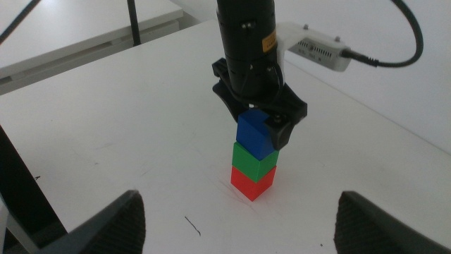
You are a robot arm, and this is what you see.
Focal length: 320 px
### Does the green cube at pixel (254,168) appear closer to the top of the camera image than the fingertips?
yes

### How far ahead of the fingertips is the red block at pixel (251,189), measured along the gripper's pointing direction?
332 millimetres

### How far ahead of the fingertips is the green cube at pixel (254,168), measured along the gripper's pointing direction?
309 millimetres

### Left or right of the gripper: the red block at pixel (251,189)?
right

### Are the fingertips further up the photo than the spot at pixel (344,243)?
yes

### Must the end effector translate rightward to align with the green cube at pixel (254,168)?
yes

